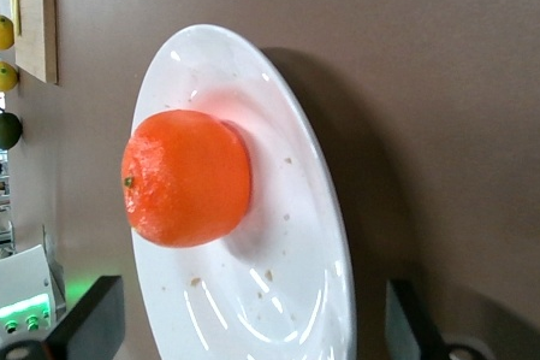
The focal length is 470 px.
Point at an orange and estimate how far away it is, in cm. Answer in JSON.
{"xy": [187, 178], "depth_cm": 22.1}
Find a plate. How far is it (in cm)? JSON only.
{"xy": [251, 308], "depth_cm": 25.9}
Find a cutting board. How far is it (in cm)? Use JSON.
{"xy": [35, 29], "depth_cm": 71.4}
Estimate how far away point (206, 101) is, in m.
0.262
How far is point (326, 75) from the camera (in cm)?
20.9
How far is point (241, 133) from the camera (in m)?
0.251
